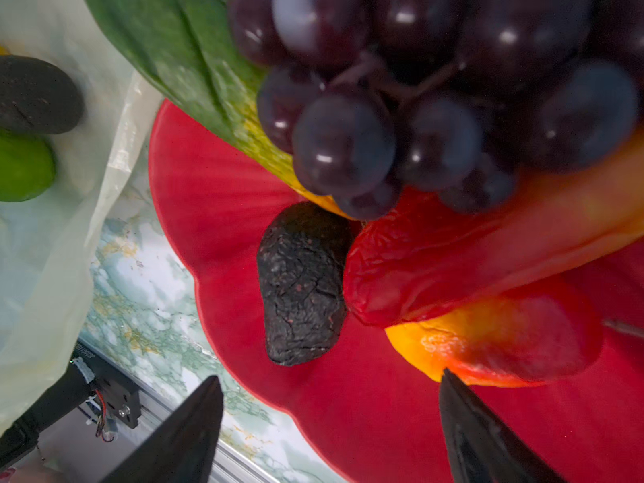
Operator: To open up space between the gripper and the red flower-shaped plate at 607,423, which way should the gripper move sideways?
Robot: left
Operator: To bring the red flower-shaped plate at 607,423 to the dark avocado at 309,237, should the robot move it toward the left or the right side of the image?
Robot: left
